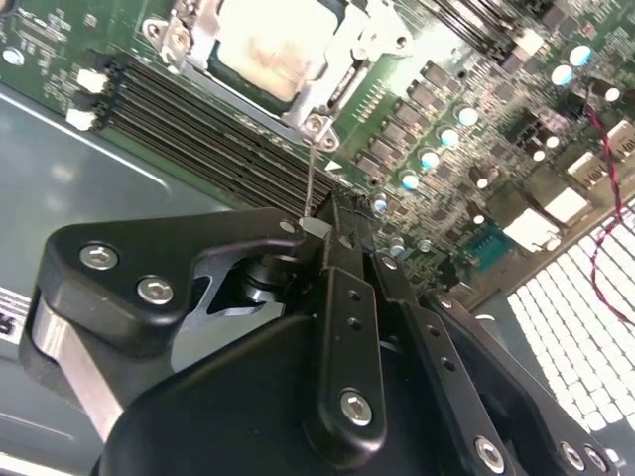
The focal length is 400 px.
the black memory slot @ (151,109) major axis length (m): 0.10
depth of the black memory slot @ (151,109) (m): 0.19
